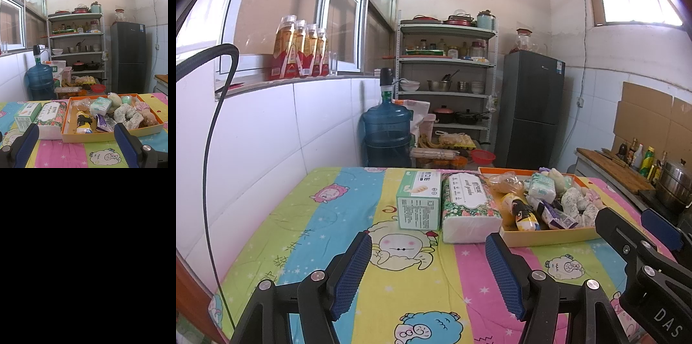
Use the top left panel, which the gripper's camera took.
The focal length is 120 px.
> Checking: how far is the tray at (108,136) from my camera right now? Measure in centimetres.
~27.0cm
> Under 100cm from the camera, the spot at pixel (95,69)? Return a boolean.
false
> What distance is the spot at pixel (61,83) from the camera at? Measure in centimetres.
~149.3cm
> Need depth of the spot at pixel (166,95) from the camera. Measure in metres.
~0.961m
